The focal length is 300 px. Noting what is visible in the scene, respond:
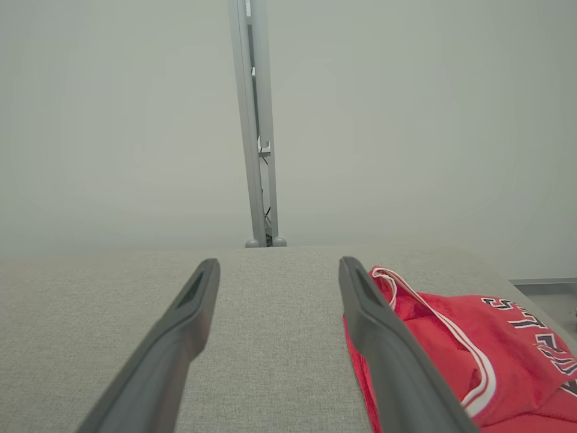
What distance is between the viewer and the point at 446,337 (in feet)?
0.87

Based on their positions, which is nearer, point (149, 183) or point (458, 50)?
point (458, 50)

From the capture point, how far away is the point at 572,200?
2.592 feet

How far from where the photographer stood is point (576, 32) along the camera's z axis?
64.9 cm

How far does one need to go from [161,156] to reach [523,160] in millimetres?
892

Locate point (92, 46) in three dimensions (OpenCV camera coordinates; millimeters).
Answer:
(-425, -369, 642)

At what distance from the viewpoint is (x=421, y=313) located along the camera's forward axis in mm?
306

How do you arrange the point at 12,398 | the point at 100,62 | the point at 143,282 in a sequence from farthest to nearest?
the point at 100,62 → the point at 143,282 → the point at 12,398

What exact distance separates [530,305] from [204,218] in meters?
0.69

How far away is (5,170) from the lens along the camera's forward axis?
28.59 inches

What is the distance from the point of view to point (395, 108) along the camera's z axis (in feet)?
2.33

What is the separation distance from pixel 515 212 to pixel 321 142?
0.55m

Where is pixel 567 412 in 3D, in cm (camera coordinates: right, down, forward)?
(22.8, 15.8, 22.6)

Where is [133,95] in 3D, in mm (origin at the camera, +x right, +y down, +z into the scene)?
(-355, -275, 682)

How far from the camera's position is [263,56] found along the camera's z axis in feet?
2.20

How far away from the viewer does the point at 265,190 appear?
2.607 feet

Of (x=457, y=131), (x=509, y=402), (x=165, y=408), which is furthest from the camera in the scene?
(x=457, y=131)

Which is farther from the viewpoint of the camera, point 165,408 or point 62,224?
point 62,224

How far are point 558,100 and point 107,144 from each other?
1.06m

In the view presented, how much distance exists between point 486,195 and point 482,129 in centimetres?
17.0

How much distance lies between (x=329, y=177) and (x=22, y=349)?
26.16 inches

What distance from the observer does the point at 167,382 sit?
0.06m

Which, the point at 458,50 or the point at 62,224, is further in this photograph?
the point at 62,224
